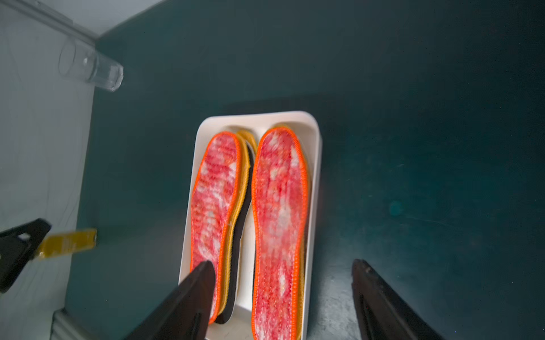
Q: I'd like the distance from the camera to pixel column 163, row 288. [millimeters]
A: It's 346 millimeters away.
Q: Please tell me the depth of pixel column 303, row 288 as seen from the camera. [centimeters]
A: The depth is 20 centimeters.
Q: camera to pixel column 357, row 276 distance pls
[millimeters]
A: It's roughly 91 millimeters from the lens.
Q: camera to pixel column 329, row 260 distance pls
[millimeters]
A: I'd say 225 millimeters.
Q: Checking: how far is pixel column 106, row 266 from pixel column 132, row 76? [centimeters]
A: Somewhere around 43 centimeters.
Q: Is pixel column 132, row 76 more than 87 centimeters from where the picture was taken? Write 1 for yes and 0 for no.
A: 0
